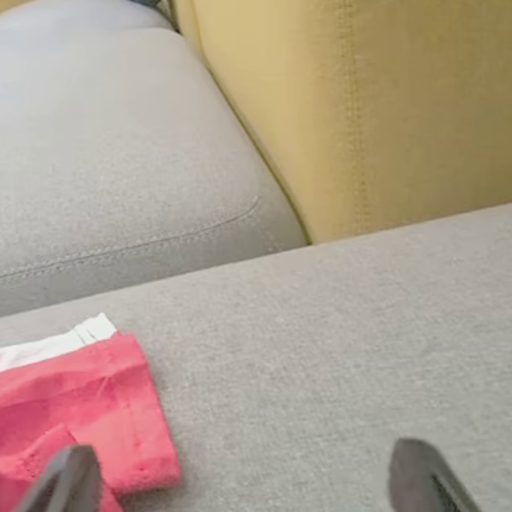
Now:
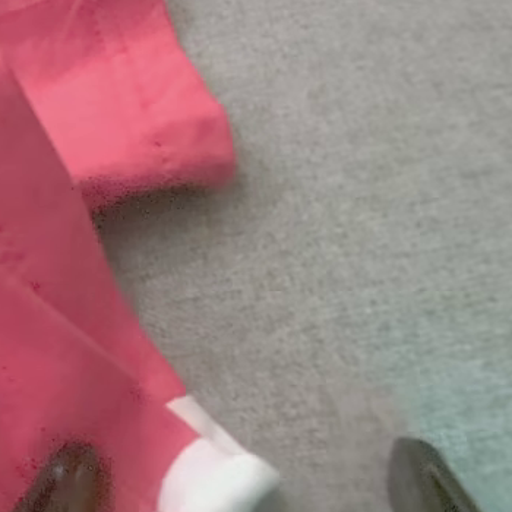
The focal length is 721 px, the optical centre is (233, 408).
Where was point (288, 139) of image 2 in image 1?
[210, 461]
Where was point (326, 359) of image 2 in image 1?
out of view
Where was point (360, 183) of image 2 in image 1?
[244, 486]
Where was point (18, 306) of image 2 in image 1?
out of view
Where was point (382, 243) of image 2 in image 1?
out of view
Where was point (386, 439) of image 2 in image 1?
out of view
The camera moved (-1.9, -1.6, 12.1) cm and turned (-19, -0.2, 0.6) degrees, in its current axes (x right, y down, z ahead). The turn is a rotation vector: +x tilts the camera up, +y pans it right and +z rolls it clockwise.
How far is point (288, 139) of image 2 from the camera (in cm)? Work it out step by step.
In image 1: (210, 461)
Lens distortion: small
With the camera's turn undone = (210, 461) rotated by (19, 0.2, -0.6) degrees = (211, 218)
Parallax in y = 218 − 139 = 79 px
Pixels from centre = 218 − 408 = -190 px
Depth = (focal length × move down − pixels from centre × move ahead) ÷ parallax = (721 × (-1.6) − (-190) × 12.1) ÷ 79 = (-1153.6 − (-2299)) ÷ 79 = 1145.4 ÷ 79 = 14.5 cm
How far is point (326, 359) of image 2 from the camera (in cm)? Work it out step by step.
In image 1: out of view, so can't triangulate
Estimated depth ≈ 11.2 cm
